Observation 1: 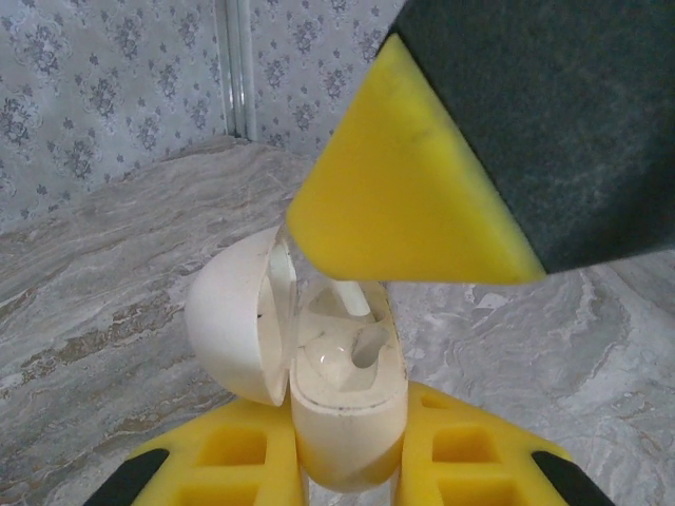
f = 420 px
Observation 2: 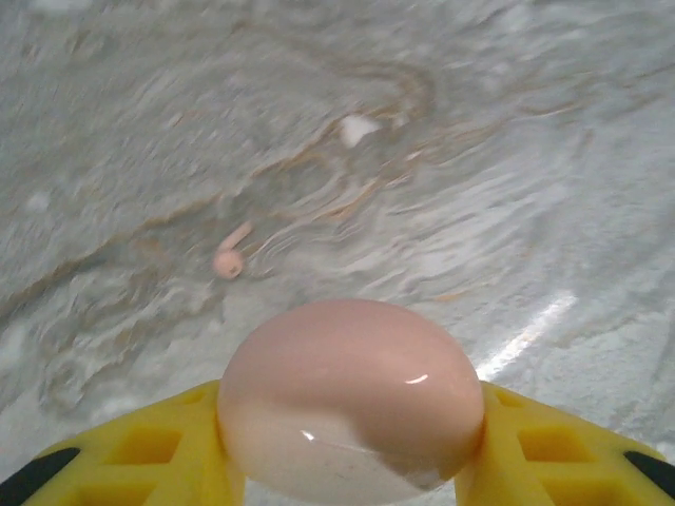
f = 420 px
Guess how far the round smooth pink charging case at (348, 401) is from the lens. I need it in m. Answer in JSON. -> {"result_m": 0.063}
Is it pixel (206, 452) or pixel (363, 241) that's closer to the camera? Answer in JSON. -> {"result": "pixel (206, 452)"}
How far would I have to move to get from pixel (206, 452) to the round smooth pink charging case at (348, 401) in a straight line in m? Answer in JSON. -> {"result_m": 0.023}
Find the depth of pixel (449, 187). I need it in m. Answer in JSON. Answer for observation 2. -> {"result_m": 0.251}
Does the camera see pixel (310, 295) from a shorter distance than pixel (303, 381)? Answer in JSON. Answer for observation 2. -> {"result": false}
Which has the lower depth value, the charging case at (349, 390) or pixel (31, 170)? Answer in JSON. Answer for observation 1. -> {"result": "charging case at (349, 390)"}
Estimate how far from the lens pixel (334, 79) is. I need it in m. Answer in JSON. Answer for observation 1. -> {"result_m": 0.680}
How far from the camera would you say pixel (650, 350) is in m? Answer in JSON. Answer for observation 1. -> {"result_m": 0.361}
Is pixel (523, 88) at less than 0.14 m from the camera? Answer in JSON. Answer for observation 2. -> {"result": false}
